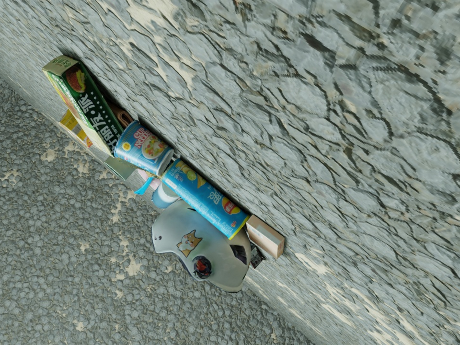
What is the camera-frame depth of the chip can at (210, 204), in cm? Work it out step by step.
Edges: (168, 167), (241, 229)
True size across the line of sight ≈ 21.6 cm
Apparent size = sqrt((241 - 168)^2 + (229 - 167)^2) = 96 px
Focal length ≈ 440 px
Distance from the camera = focal length * true size / apparent size = 440 * 21.6 / 96 = 99.0 cm
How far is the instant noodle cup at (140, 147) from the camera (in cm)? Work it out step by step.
Edges: (120, 135), (169, 162)
True size across the line of sight ≈ 12.6 cm
Apparent size = sqrt((169 - 120)^2 + (162 - 135)^2) = 56 px
Distance from the camera = focal length * true size / apparent size = 440 * 12.6 / 56 = 99.0 cm
